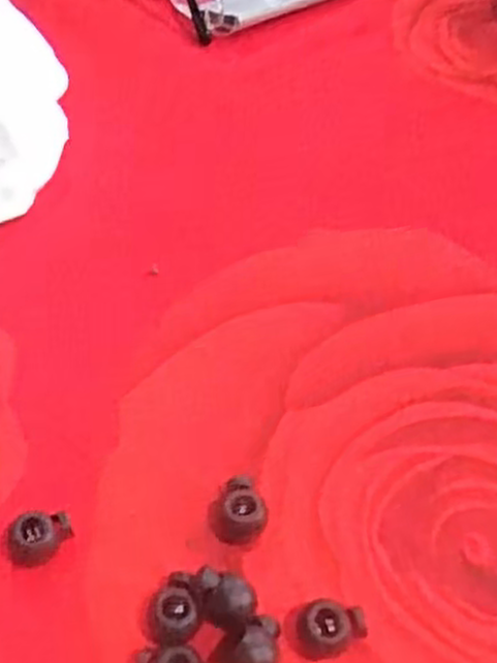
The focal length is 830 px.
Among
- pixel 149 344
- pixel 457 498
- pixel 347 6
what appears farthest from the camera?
pixel 347 6

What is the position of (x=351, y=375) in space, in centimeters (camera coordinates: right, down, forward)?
(3.7, 1.5, 29.7)

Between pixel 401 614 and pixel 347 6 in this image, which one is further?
pixel 347 6

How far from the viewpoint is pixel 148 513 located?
0.265m

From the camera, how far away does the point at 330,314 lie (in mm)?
312

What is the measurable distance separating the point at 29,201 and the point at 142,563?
0.156 metres

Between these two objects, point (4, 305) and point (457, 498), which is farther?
point (4, 305)

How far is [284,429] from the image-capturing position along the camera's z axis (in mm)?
283

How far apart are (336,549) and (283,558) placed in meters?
0.017

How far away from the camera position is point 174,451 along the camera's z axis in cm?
27.8

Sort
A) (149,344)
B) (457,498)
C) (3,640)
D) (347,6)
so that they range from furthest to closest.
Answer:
(347,6) → (149,344) → (457,498) → (3,640)

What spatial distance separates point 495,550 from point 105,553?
121 millimetres

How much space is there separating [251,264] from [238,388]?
5.6 cm

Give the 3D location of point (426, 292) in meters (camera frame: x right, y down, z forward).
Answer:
(0.068, -0.015, 0.318)

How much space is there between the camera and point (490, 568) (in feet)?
0.851

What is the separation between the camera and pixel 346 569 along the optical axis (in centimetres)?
25.7

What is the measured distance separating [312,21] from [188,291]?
0.181m

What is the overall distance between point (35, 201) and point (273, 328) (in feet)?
0.369

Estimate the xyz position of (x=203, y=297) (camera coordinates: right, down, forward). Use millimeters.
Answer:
(-17, -13, 313)

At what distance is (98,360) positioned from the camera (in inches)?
11.71

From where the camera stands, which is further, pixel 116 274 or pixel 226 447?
pixel 116 274

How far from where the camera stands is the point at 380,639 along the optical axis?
246mm

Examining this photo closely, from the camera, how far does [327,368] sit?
0.978 feet
